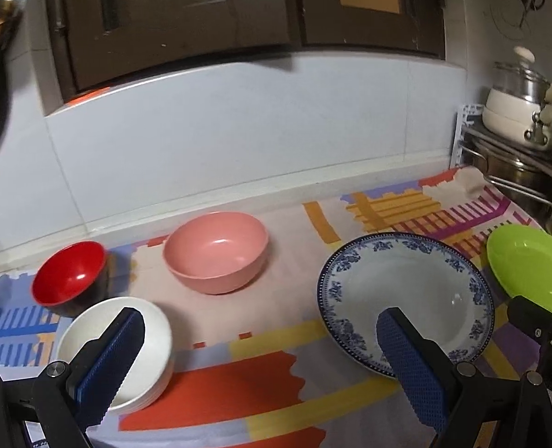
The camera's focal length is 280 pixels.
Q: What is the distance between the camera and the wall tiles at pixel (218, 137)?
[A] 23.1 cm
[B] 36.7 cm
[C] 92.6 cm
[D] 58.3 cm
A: [B]
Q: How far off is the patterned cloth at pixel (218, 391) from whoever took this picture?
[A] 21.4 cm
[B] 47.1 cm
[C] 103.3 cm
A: [A]
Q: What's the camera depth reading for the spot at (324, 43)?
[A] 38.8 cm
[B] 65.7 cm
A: [A]
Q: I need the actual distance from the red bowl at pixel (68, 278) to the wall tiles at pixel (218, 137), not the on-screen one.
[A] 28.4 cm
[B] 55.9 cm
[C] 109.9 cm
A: [A]
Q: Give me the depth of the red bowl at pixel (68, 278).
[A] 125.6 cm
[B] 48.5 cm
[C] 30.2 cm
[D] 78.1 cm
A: [C]
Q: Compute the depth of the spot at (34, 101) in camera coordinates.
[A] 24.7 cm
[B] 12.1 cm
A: [A]
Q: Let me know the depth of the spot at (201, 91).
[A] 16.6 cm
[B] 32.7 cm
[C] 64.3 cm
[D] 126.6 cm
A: [B]
